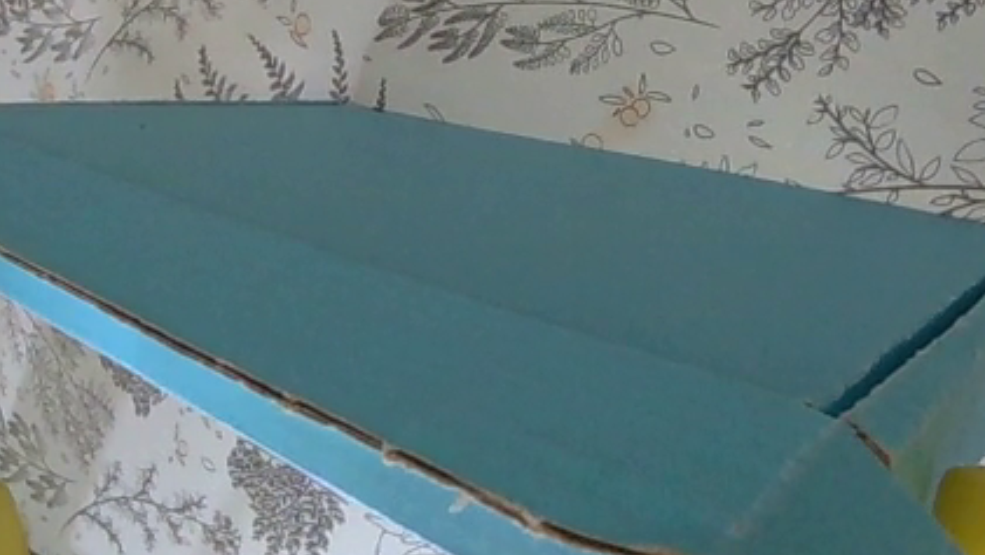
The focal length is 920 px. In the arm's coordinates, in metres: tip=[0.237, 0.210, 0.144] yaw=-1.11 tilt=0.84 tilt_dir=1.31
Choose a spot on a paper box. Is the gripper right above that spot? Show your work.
Paper box: pixel (674, 396)
Where the gripper would land: (865, 362)
Error right in the image ≈ 0.024 m (measured in the arm's xy plane; from this camera angle, the point appears left of the landing spot)
Error up in the image ≈ 0.015 m (measured in the arm's xy plane; from this camera angle, the point appears below the landing spot)
Image right, in the arm's axes = (cos(yaw), sin(yaw)) = (cos(-1.11), sin(-1.11)) = (0.445, -0.896)
Image up, in the arm's axes = (-sin(yaw), cos(yaw)) = (0.896, 0.445)
Move = error right × image right + error up × image up = 0.024 × (0.445, -0.896) + 0.015 × (0.896, 0.445) = (0.024, -0.015) m
New position = tip + move = (0.237, 0.210) + (0.024, -0.015) = (0.261, 0.195) m
Length of the move = √(0.024² + (-0.015)²) = 0.028 m
Lined up (within 0.02 m)? 0.028 ≥ 0.02, so no
